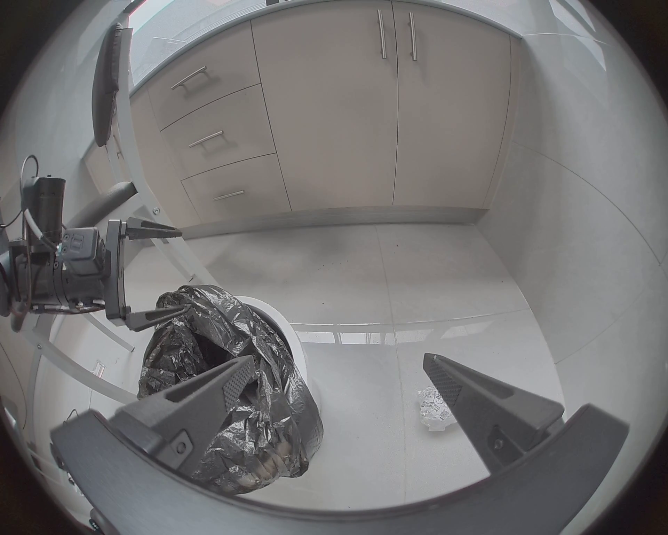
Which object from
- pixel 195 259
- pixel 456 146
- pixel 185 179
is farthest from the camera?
pixel 185 179

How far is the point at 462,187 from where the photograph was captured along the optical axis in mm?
536

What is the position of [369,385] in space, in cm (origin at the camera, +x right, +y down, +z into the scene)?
(7.7, 25.4, 34.3)

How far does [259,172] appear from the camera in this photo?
55.9 cm

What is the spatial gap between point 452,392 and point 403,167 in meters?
0.623

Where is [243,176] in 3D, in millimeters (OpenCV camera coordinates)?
(-329, -330, 567)

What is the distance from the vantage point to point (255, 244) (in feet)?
2.434

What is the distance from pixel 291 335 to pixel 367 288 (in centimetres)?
36.9

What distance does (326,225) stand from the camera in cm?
77.8

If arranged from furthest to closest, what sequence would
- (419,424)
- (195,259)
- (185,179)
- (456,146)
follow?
(185,179) > (456,146) > (195,259) > (419,424)

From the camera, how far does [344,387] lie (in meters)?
0.346

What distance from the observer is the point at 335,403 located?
1.068 feet

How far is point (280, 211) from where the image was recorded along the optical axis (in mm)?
672

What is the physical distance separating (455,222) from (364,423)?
822 mm

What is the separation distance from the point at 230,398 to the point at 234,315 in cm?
15.7

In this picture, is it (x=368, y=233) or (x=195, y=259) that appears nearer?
(x=195, y=259)

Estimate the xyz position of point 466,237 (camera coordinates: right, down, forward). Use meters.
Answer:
(0.555, -0.129, 0.643)

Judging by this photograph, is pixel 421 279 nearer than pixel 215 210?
Yes

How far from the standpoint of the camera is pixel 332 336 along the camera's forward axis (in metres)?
0.433

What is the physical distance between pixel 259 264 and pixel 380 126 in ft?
2.019

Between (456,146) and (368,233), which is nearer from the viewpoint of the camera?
(456,146)

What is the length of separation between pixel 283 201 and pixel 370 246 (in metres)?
0.367

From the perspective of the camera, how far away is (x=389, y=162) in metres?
0.514
